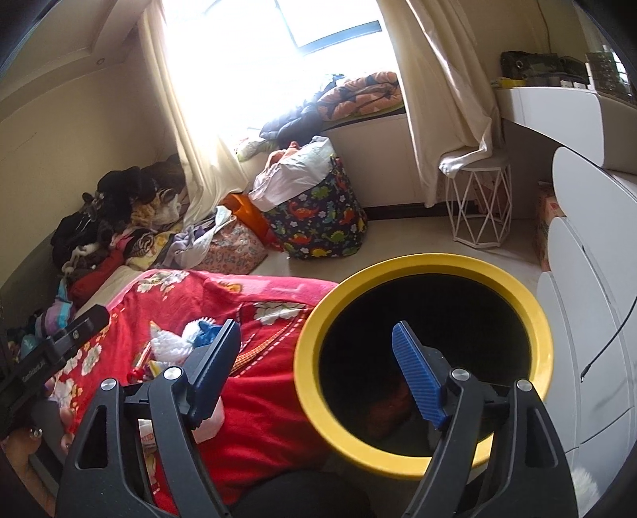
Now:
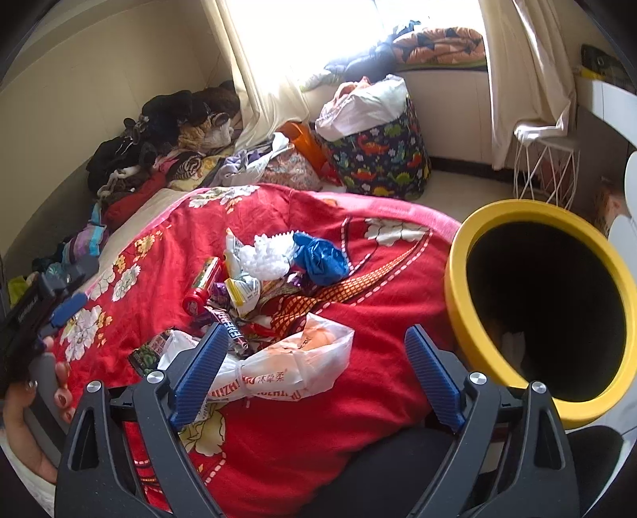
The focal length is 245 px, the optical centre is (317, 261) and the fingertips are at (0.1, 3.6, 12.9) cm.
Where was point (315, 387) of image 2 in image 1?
[199, 435]
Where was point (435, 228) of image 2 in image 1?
[313, 302]
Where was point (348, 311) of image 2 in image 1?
[229, 382]
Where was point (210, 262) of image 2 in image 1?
[146, 346]
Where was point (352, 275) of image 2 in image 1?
[240, 352]
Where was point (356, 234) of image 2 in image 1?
[247, 316]
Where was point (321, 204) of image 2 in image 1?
[223, 292]
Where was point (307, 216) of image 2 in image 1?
[214, 304]
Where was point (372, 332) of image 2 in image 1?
[247, 397]
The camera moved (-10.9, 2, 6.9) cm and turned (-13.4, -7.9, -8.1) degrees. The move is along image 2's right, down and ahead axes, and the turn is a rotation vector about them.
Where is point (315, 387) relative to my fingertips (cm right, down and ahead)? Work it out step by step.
In image 1: (199, 435)
Lens distortion: too large to triangulate
Depth ≈ 15.7 cm
Right of the camera ≈ -0.1 cm
Down from the camera ≈ 8.9 cm
From the fingertips = (right, down, depth) − fingertips = (-0.1, 8.9, 15.7) − (0.1, 3.6, 12.9) = (-0.2, 5.3, 2.8) cm
Between the fingers? no
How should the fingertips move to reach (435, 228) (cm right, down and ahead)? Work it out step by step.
In image 1: (313, 302)
Lens distortion: too large to triangulate
Depth ≈ 28.9 cm
Right of the camera ≈ 15.3 cm
Down from the camera ≈ -4.3 cm
From the fingertips = (right, down, depth) − fingertips = (15.3, -4.3, 28.9) − (0.1, 3.6, 12.9) = (15.2, -7.9, 16.0) cm
Between the fingers? no
